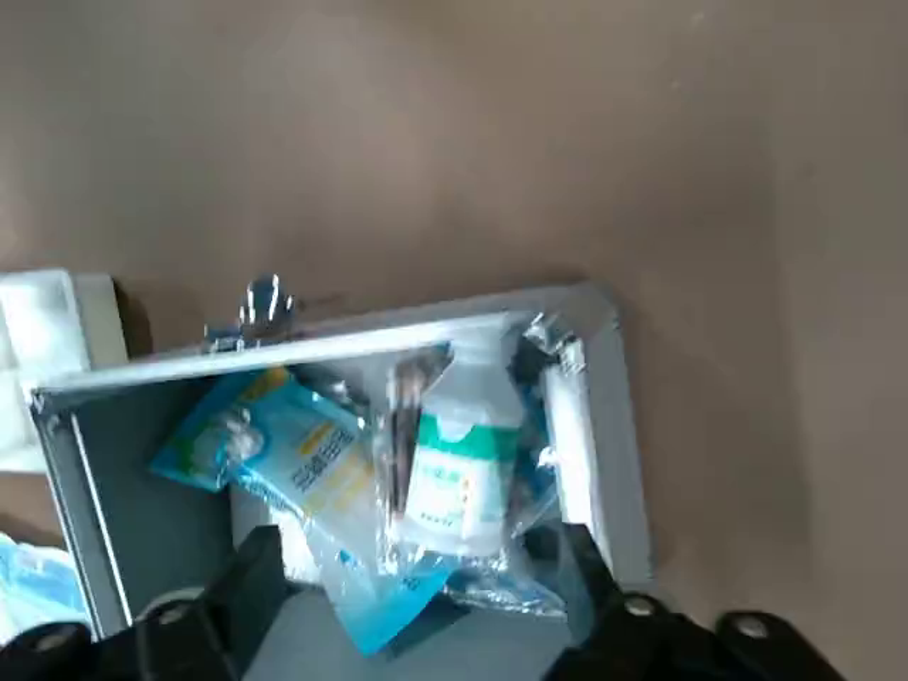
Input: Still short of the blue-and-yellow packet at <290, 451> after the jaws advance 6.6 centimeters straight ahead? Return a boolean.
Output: true
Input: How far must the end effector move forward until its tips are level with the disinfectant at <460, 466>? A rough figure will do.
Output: The disinfectant at <460, 466>: 7 centimeters.
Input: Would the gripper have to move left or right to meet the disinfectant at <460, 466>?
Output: Easy: right.
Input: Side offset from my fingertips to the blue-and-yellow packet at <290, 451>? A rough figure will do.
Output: That's 8 centimeters to the left.
